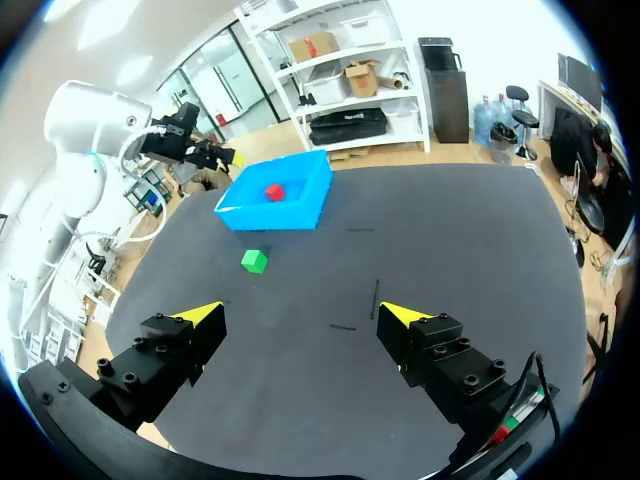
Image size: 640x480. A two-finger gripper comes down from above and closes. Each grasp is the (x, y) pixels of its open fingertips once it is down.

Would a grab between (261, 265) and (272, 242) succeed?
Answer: No

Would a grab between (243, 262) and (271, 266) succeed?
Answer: Yes

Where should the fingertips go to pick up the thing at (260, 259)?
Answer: [[239, 265], [276, 260]]

